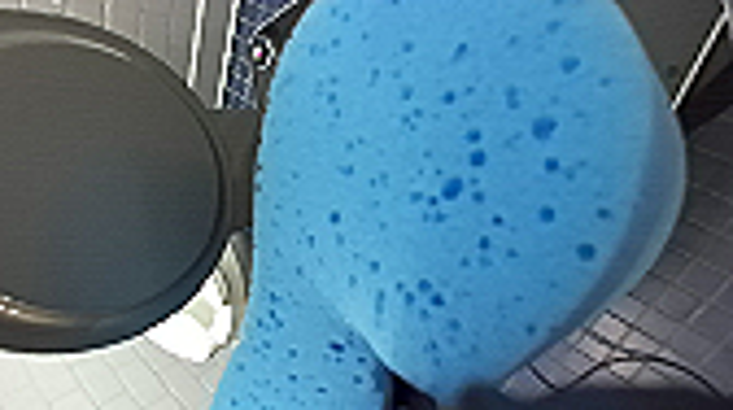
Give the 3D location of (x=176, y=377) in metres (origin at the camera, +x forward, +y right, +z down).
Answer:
(1.081, -0.511, 0.482)

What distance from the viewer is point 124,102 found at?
0.151 metres

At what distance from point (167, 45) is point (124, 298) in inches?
48.49

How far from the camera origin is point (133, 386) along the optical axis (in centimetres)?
105.1

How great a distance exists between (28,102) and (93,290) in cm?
6.9

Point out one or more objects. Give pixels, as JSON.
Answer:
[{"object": "bright blue sponge", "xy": [460, 198]}]

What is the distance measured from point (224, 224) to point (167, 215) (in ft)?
0.105

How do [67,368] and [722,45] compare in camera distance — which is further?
[67,368]

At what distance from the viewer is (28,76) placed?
0.426 feet

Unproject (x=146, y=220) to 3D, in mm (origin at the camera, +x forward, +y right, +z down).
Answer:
(154, -85, 5)

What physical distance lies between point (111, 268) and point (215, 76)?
3.873ft

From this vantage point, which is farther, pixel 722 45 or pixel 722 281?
pixel 722 281

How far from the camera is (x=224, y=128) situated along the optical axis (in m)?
0.216

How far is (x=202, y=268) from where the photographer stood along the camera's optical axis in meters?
0.173

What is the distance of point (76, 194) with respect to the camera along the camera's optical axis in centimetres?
13.8

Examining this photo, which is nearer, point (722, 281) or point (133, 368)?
point (722, 281)

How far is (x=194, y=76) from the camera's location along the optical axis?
1231mm

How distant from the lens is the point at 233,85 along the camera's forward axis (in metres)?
1.146
